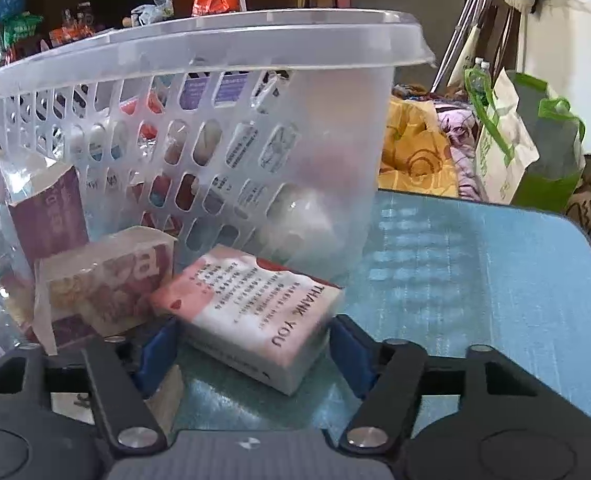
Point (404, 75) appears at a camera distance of 2.353 meters.
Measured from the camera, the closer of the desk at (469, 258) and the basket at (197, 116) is the basket.
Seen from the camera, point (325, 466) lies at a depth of 0.054 meters.
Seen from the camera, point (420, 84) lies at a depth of 2.338 meters.
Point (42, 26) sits 2.283 meters from the camera.
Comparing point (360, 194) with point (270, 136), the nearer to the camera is point (270, 136).
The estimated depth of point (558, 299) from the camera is 0.182 meters.
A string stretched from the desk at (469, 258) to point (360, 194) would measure 0.089 meters.
